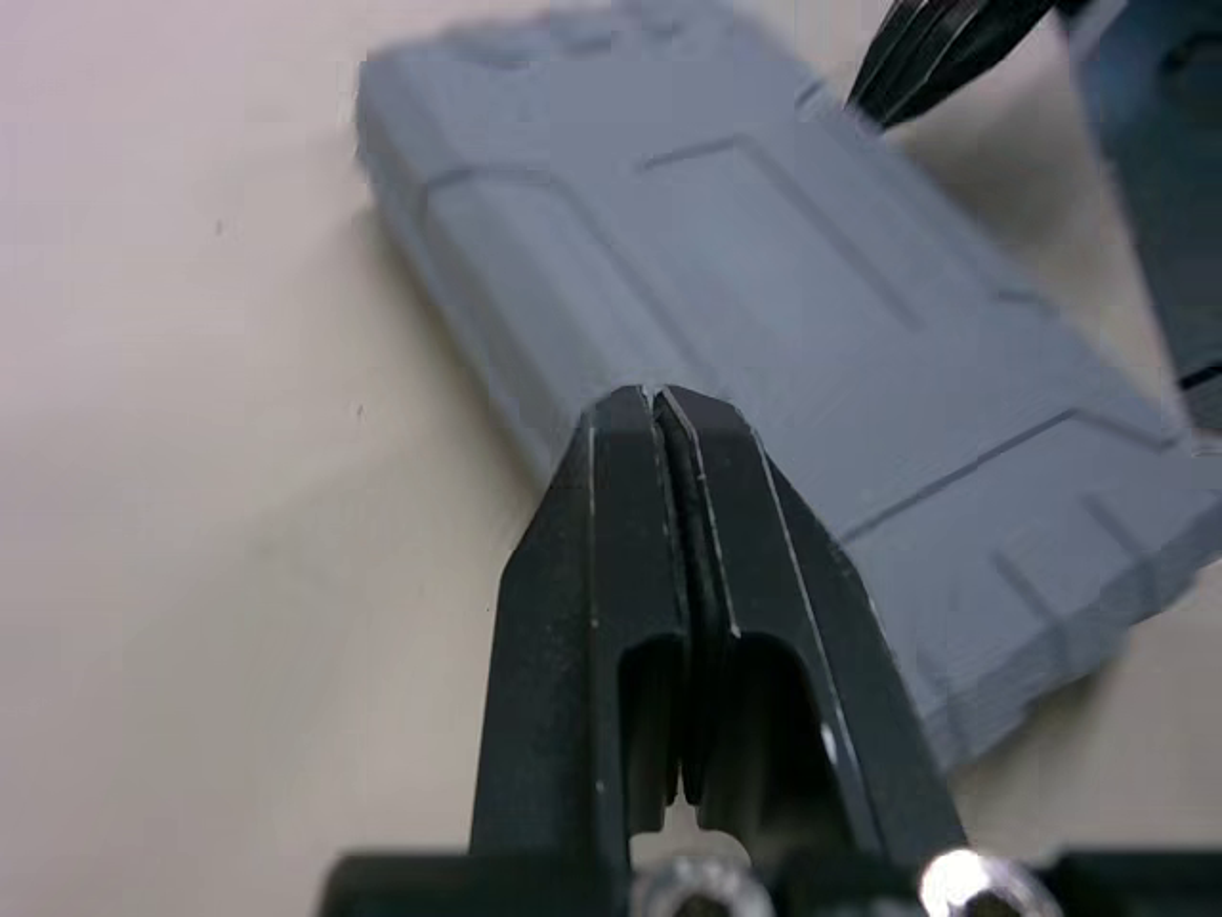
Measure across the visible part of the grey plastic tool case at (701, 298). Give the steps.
True size ≈ 21.2 cm
Opposite edges: (432, 41), (1089, 668)
Apparent size = √((1089 - 432)² + (668 - 41)²) = 908 px
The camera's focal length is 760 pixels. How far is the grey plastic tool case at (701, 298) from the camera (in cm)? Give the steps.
Distance = focal length × true size / apparent size = 760 × 21.2 / 908 = 17.7 cm
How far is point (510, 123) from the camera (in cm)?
18.2
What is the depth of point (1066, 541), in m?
0.145
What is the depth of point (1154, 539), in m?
0.149
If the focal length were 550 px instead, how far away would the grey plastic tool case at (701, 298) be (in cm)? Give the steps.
Distance = focal length × true size / apparent size = 550 × 21.2 / 908 = 12.8 cm
